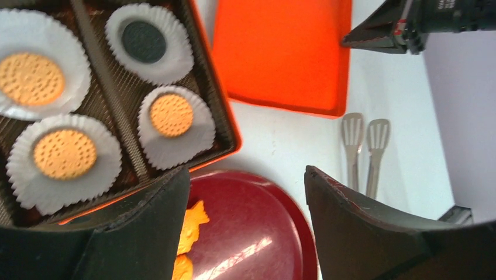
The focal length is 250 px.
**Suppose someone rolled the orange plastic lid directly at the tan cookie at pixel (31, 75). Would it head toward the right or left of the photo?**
left

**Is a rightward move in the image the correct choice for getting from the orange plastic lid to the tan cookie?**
no

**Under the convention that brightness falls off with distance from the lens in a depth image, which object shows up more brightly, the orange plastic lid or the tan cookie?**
the tan cookie

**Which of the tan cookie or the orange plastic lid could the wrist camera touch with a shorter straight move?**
the tan cookie

